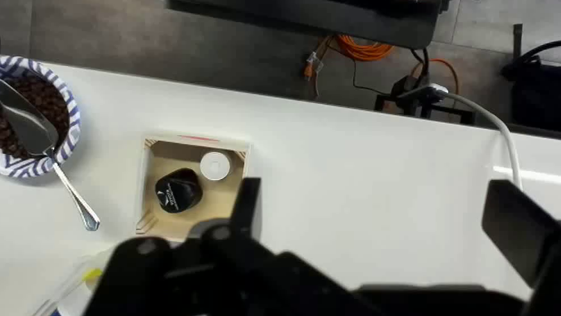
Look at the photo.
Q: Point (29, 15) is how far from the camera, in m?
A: Relative to the camera, point (29, 15) sits at a depth of 1.45 m.
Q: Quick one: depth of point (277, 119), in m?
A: The distance between the camera and point (277, 119) comes out to 0.57 m.
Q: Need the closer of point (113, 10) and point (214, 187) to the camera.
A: Point (113, 10) and point (214, 187) differ in depth, and the closer of them is point (214, 187).
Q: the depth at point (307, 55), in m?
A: The distance from the camera to point (307, 55) is 1.47 m.
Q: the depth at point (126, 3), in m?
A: Looking through the camera, point (126, 3) is about 1.44 m away.
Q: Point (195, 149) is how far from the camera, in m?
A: In this image, the depth of point (195, 149) is roughly 0.57 m.
